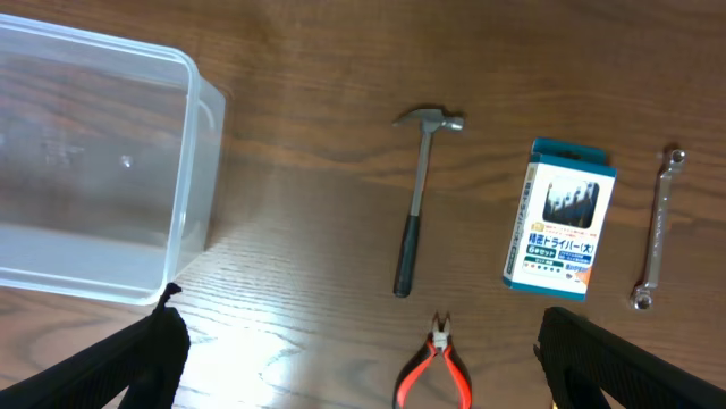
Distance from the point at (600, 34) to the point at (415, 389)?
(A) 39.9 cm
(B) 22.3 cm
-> A
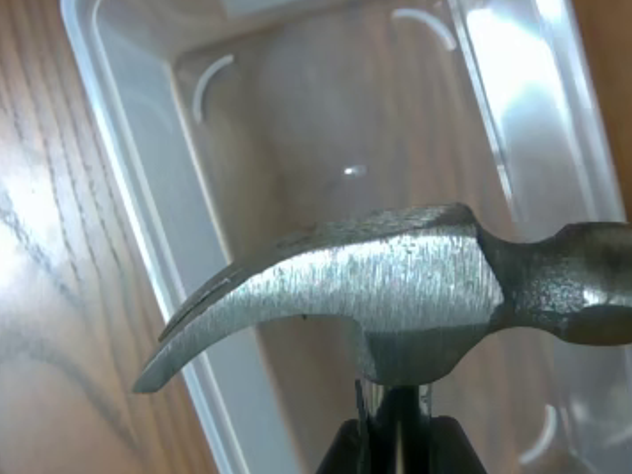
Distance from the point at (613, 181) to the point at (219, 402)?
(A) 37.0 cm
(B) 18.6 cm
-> B
